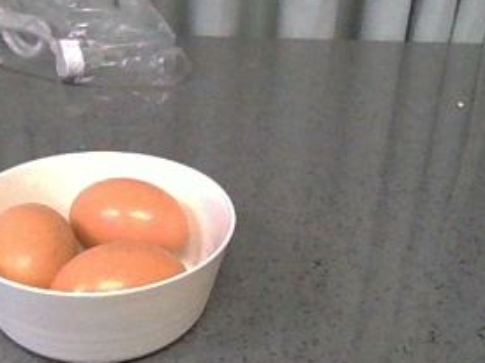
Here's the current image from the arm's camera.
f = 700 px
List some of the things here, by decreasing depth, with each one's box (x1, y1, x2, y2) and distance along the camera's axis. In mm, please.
brown egg: [69, 178, 190, 254]; 322 mm
brown egg: [51, 241, 185, 293]; 273 mm

